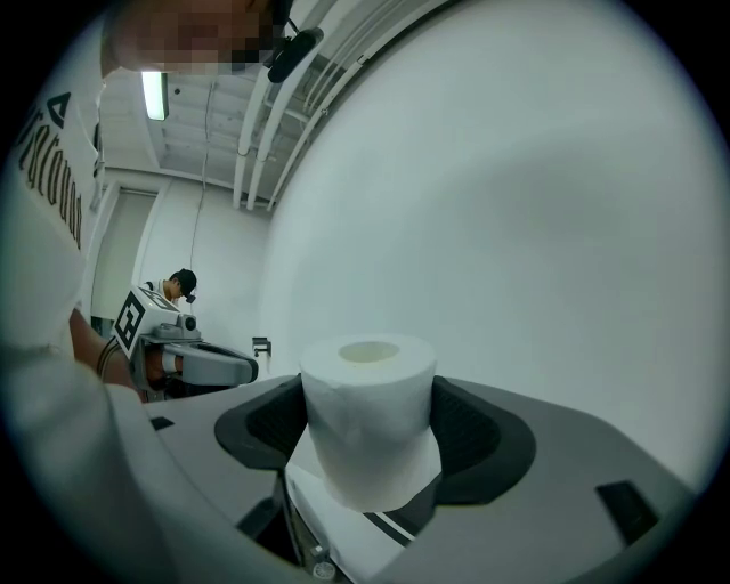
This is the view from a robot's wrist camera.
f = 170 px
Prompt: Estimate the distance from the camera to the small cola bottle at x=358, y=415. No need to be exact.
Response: The camera can't see the small cola bottle from here.

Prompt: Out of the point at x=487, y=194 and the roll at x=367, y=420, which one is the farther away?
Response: The point at x=487, y=194.

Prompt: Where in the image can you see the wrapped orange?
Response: No wrapped orange in view, so I can't say.

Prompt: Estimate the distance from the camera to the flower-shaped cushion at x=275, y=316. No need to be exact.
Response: I'd need a view that shows the flower-shaped cushion, and this one doesn't.

